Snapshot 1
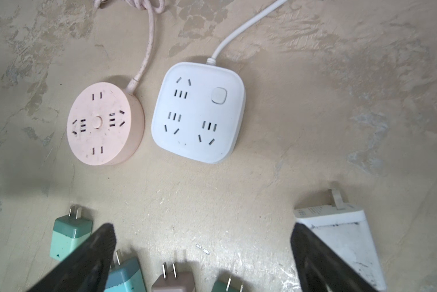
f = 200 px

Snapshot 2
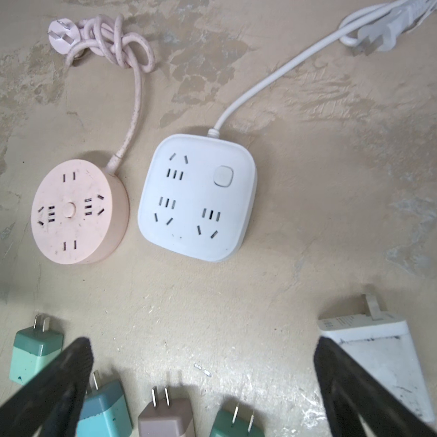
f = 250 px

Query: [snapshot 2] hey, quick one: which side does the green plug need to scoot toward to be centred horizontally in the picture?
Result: right
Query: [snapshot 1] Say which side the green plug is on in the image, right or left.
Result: left
